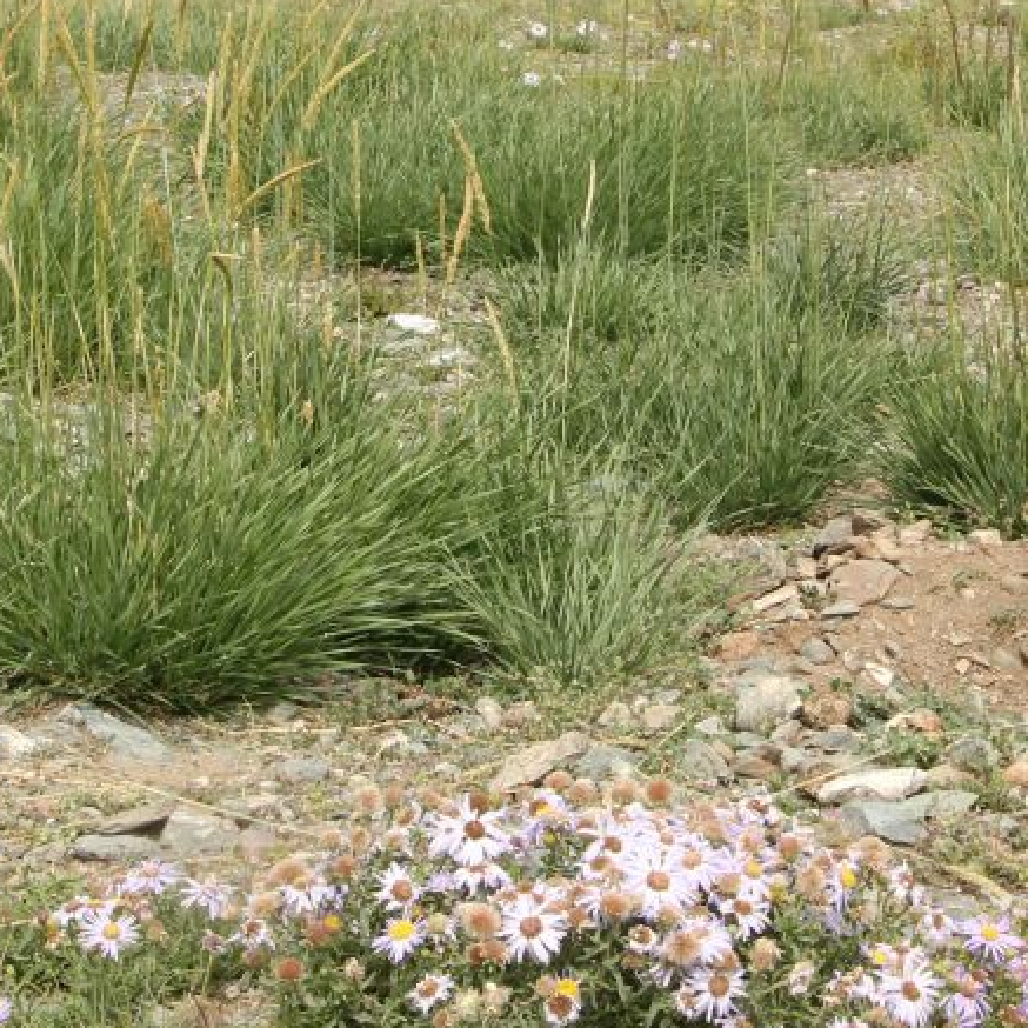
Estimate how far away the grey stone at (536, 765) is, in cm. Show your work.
Endpoints: (492, 784), (591, 738)
Real size ≈ 19.4 cm
Size in the image = √((591 - 492)² + (784 - 738)²) = 109 px
Focal length ≈ 2270 px
Distance = focal length · real size / size in the image = 2270 · 19.4 / 109 = 404.0 cm
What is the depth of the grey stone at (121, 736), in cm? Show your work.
Endpoints: (62, 709), (167, 760)
Real size ≈ 21.7 cm
Size in the image = √((167 - 62)² + (760 - 709)²) = 117 px
Distance = focal length · real size / size in the image = 2270 · 21.7 / 117 = 421.0 cm
